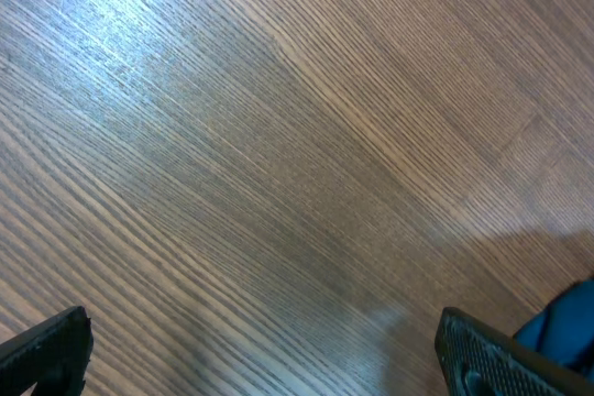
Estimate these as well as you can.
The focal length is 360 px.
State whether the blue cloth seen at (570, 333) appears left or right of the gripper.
That's right.
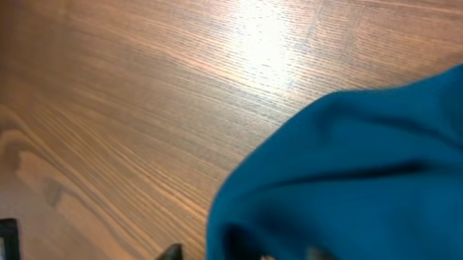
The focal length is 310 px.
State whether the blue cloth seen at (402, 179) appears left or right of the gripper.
That's right.
